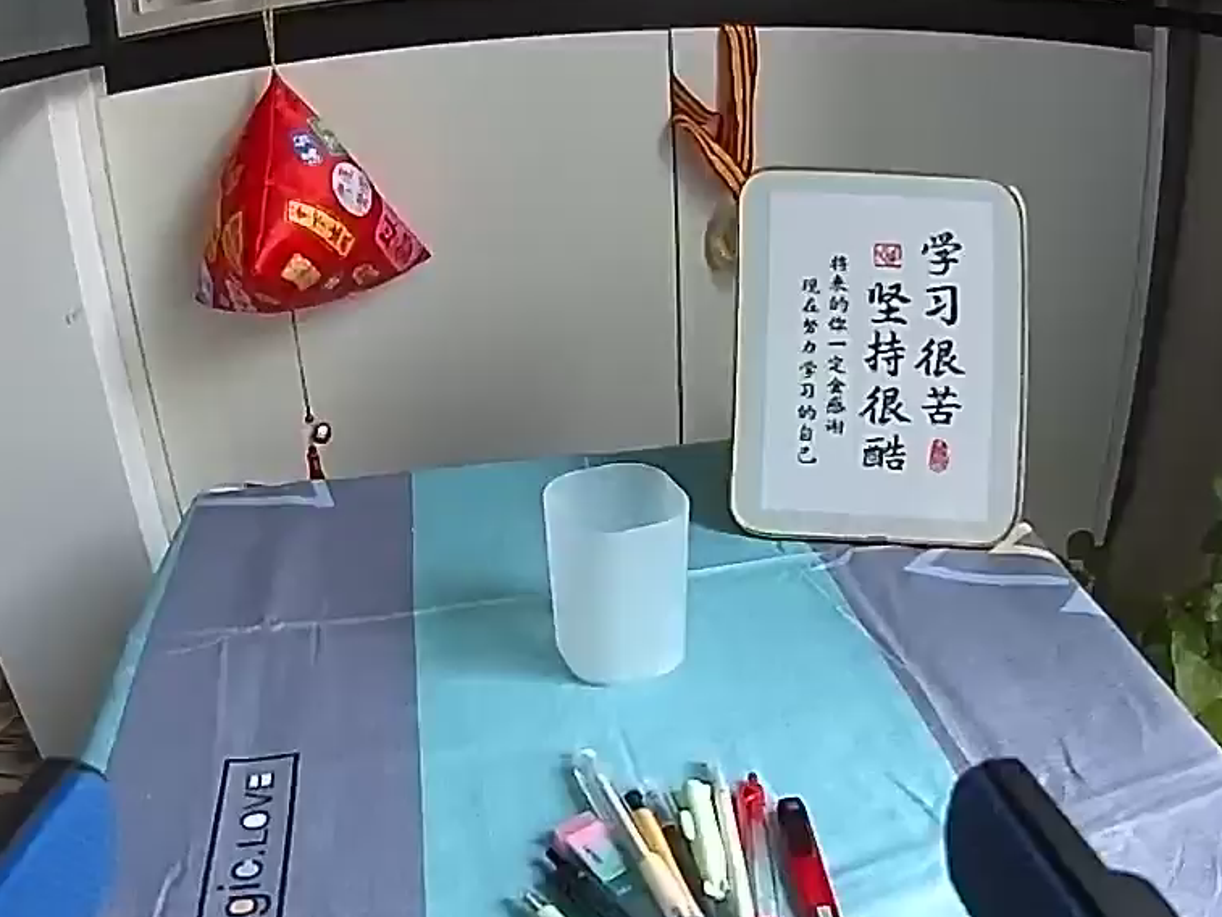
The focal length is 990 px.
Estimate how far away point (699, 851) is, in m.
0.40
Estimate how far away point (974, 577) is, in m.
0.57
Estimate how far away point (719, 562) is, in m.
0.61
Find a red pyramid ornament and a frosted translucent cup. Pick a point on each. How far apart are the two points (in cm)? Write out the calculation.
Red pyramid ornament: at (301, 228), depth ≈ 72.7 cm
Frosted translucent cup: at (641, 622), depth ≈ 49.8 cm
Gap in the image plane ≈ 35.6 cm
Depth gap = 72.7 − 49.8 = 22.9 cm
Total distance = √(gap in the image plane² + depth gap²) = √(35.6² + 22.9²) = 42.3 cm
